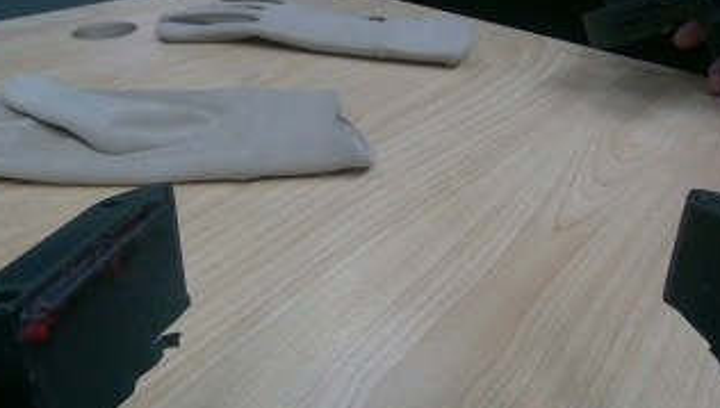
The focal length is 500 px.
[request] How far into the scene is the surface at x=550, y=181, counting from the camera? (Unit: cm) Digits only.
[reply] 23.6
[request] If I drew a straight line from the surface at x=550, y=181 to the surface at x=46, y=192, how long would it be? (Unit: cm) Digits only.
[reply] 23.2
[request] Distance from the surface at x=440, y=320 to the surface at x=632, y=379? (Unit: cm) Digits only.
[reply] 6.0
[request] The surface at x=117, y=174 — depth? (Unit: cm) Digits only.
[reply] 23.5
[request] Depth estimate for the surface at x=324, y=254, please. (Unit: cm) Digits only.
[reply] 19.4
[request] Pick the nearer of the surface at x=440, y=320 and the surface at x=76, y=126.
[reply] surface at x=440, y=320
